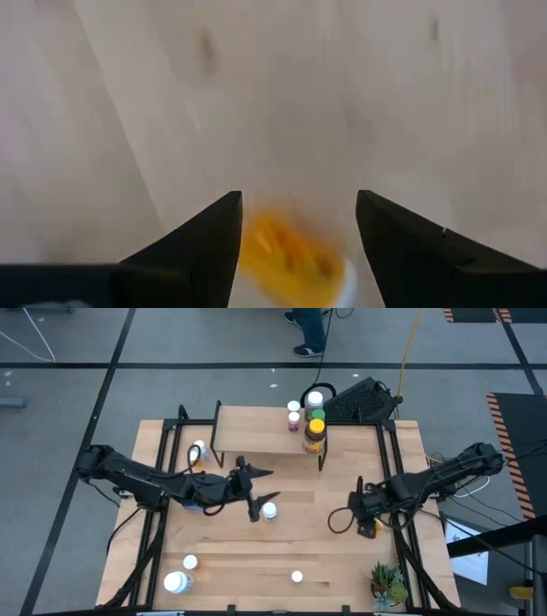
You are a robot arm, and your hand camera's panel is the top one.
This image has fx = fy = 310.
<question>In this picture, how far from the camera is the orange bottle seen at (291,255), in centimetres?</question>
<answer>19.2</answer>
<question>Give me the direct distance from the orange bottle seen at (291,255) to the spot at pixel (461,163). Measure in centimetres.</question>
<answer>11.5</answer>
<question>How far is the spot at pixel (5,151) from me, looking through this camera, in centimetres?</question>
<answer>21.1</answer>
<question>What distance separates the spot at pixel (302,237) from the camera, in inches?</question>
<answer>7.8</answer>
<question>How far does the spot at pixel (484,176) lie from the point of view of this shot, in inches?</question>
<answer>6.9</answer>
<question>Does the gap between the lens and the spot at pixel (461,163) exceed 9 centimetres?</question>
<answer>yep</answer>
